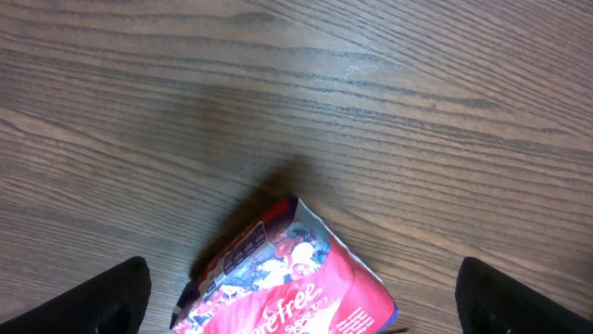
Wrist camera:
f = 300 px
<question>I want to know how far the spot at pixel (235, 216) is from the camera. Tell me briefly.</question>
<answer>The spot at pixel (235, 216) is at a depth of 9.7 inches.</answer>
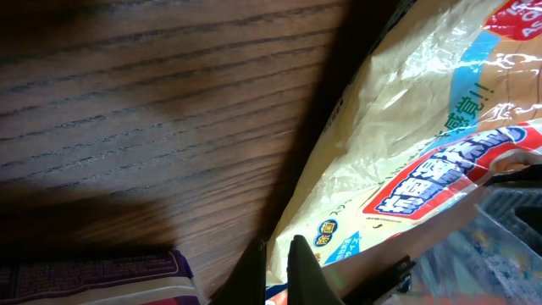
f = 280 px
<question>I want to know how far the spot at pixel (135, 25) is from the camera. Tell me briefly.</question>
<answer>The spot at pixel (135, 25) is at a depth of 3.0 inches.</answer>
